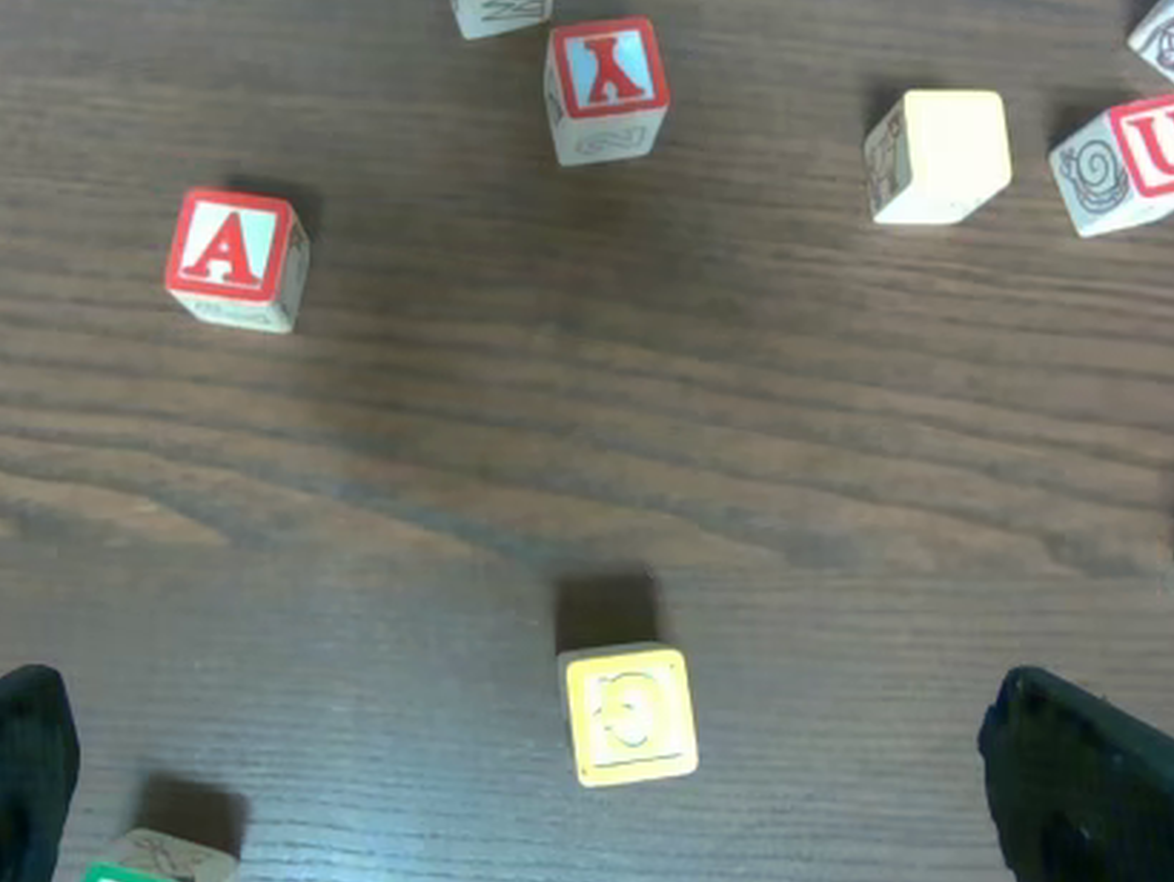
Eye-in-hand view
The breadth of the yellow-faced cube at (625, 697) is about 3.0 centimetres.
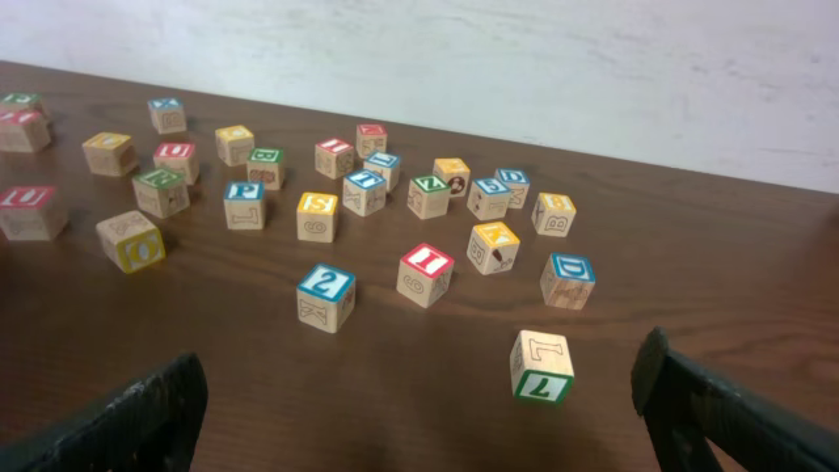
The breadth of the block at (328, 286) is about 3.9 centimetres.
